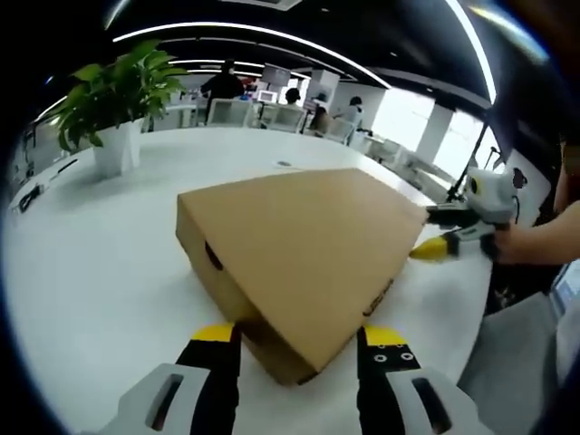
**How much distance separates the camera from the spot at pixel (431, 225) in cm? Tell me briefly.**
Looks like 48.1cm.

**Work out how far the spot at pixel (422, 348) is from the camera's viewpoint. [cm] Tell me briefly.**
About 16.9cm.

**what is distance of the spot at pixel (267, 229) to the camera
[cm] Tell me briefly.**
11.9cm or so.

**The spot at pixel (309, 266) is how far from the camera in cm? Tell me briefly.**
It's roughly 10.7cm from the lens.

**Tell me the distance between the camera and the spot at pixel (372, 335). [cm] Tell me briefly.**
About 8.9cm.

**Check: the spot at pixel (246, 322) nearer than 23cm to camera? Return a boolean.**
true

